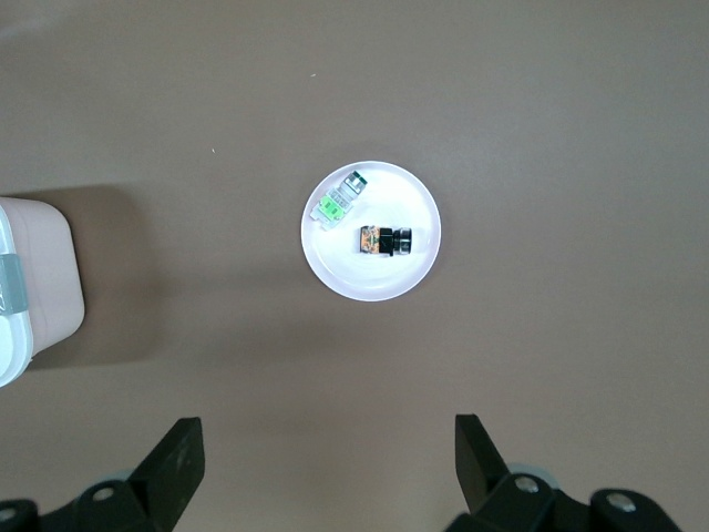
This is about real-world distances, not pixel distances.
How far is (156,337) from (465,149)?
51.0 centimetres

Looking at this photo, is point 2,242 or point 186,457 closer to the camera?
point 186,457

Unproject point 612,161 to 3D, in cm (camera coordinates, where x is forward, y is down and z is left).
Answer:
(55.6, -13.9, -33.4)

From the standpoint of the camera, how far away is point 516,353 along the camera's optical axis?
0.60m

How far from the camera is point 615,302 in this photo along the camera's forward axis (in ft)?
1.90

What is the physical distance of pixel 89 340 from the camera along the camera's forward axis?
629 mm

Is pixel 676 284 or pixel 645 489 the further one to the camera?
pixel 645 489

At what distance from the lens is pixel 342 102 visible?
0.56 metres

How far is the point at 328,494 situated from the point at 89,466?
0.37m

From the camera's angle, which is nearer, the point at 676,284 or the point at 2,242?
the point at 2,242

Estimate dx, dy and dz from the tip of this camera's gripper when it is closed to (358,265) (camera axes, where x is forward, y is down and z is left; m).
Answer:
(0.425, -0.063, -0.013)

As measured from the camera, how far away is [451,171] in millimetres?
569

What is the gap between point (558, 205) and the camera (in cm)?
56.7

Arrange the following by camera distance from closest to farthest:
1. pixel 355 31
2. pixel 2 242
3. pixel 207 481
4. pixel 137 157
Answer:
pixel 2 242, pixel 355 31, pixel 137 157, pixel 207 481

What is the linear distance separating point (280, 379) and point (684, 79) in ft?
2.18

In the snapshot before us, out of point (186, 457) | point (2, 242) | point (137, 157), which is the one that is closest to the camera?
point (186, 457)

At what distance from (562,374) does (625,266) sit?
0.17m

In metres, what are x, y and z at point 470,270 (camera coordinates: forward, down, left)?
(0.585, 0.004, -0.154)

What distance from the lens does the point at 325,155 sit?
57.6 cm

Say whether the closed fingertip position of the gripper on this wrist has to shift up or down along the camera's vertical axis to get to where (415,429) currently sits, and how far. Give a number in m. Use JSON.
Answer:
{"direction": "down", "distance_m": 0.174}

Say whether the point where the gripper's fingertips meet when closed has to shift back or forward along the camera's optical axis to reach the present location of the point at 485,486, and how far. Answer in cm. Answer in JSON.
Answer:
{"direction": "back", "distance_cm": 5.0}

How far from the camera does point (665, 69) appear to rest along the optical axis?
1.766ft

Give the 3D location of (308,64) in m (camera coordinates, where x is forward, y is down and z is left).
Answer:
(0.561, -0.267, 0.064)

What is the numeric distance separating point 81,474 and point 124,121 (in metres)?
0.54

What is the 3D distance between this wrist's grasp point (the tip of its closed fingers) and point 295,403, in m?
0.49

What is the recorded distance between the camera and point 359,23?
21.70 inches

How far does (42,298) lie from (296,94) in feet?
1.33
